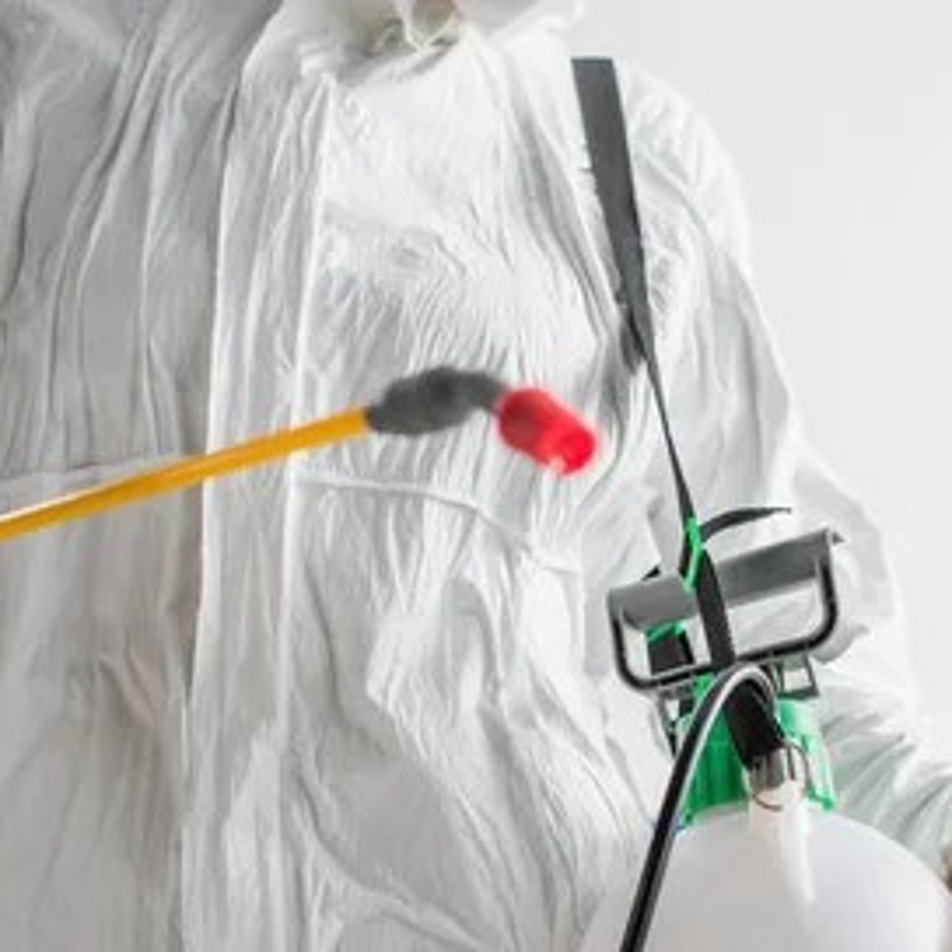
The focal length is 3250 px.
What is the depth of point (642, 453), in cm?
152.4
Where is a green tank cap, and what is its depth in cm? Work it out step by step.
Location: (733, 771)
Endpoints: (691, 789), (824, 740)
Size in the image = √((824 − 691)² + (789 − 740)²) = 142 px
Actual size ≈ 5.9 cm
Distance from the camera = focal length × actual size ÷ size in the image = 3250 × 5.9 ÷ 142 = 135.0 cm
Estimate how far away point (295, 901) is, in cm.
137.5
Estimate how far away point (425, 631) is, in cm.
142.2
